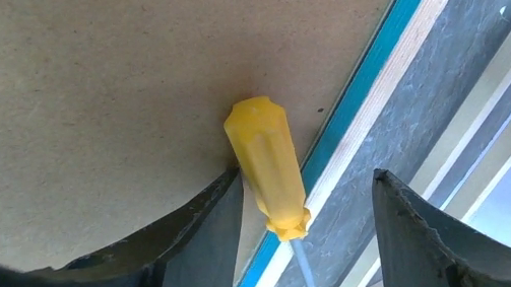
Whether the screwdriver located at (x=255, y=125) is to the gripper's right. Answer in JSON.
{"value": false}
